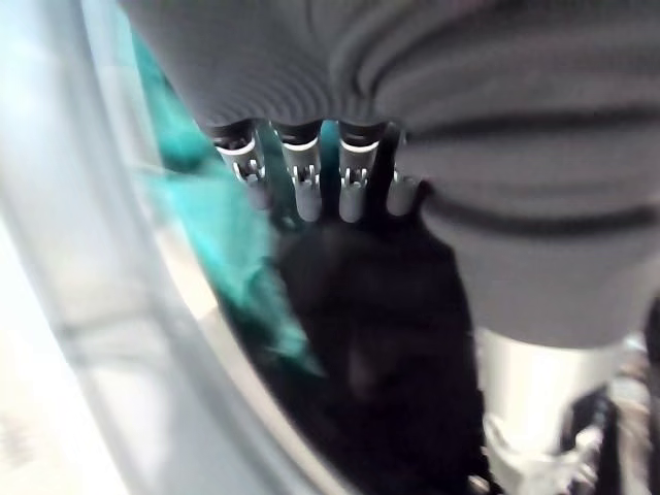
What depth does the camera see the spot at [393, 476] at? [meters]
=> 0.123 metres
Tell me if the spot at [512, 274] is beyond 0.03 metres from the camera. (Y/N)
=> Y
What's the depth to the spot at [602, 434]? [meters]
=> 0.117 metres
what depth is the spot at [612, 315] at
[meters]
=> 0.057 metres
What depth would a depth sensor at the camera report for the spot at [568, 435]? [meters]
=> 0.073 metres
